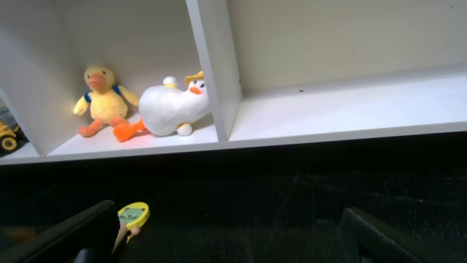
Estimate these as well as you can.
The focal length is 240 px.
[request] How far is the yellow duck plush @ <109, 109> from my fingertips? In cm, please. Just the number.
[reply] 41.7
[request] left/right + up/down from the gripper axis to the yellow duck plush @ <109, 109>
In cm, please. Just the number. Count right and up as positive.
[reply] (-23.3, -9.5)
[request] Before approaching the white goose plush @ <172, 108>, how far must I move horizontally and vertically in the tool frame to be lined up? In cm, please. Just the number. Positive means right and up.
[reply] (-9.0, -5.6)
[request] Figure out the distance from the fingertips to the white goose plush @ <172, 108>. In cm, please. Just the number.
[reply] 26.4
